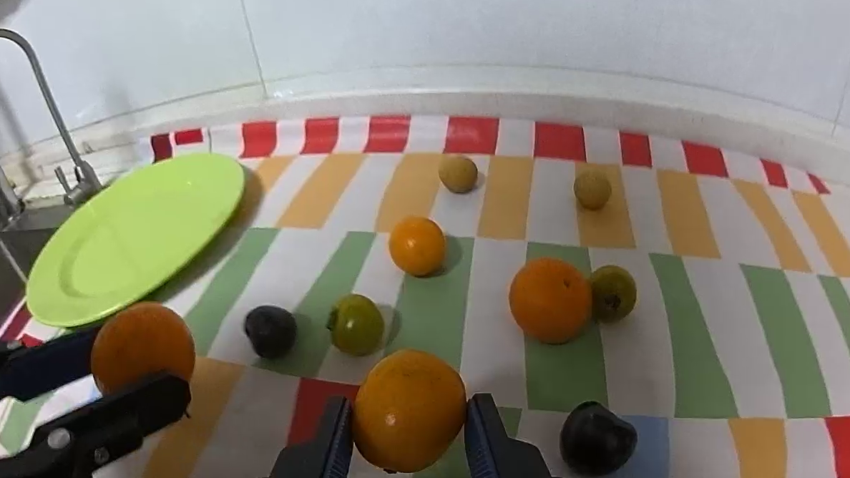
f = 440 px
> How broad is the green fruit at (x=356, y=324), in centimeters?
2.7 cm.
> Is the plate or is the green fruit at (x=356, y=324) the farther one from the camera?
The plate.
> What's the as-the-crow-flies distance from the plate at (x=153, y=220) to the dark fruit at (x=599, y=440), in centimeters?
36.5 cm.
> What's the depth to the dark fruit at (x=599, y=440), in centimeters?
14.6 cm.
